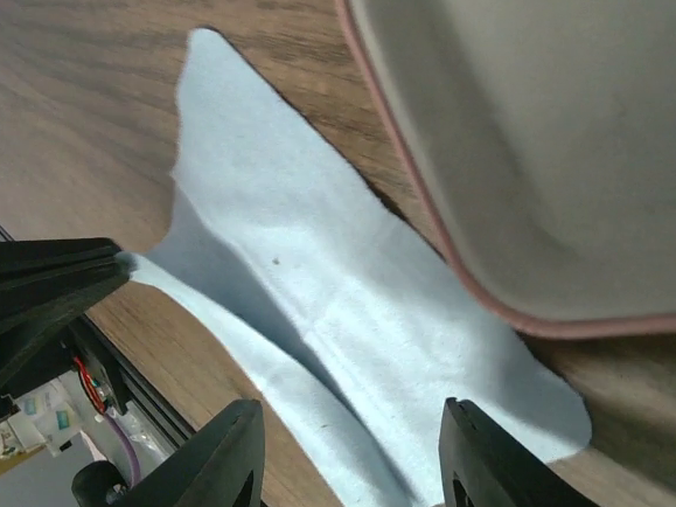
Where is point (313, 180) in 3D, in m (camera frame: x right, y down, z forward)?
(-0.006, -0.018, 0.112)

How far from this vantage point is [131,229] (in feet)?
0.714

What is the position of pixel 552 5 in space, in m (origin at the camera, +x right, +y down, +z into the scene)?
(0.029, -0.033, 0.060)

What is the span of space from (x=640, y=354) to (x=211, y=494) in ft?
0.236

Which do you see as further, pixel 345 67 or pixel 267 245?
pixel 267 245

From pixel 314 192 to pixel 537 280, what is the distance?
0.060 m

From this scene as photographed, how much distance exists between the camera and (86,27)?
0.539ft

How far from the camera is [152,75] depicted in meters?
0.146

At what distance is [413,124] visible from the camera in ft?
0.229

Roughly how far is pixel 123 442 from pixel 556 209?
1.584 feet

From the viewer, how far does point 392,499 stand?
137 mm

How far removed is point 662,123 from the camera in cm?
5.7

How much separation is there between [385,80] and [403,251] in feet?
0.135

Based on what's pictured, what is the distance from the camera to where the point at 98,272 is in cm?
14.6

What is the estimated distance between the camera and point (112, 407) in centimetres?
41.5

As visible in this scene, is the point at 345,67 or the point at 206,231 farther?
the point at 206,231

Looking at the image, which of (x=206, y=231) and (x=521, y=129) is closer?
(x=521, y=129)
